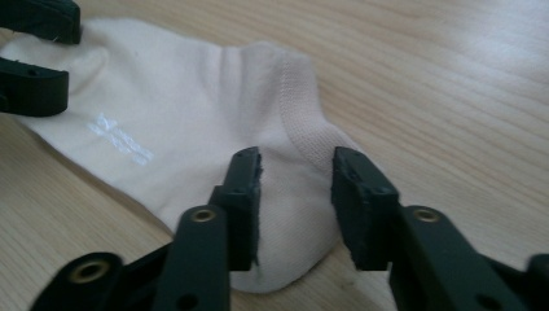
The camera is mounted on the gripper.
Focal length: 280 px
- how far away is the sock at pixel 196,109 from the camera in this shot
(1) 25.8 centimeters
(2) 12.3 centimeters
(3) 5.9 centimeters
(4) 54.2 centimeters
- (2) 12.3 centimeters
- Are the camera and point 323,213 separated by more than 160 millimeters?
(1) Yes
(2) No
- (2) No
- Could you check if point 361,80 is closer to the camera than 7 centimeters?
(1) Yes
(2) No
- (2) No
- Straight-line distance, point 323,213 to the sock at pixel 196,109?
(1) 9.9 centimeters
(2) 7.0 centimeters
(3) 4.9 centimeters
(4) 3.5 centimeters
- (2) 7.0 centimeters
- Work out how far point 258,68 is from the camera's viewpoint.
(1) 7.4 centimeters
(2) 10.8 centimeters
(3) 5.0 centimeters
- (2) 10.8 centimeters
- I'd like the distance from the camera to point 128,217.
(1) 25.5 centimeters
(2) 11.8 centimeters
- (2) 11.8 centimeters
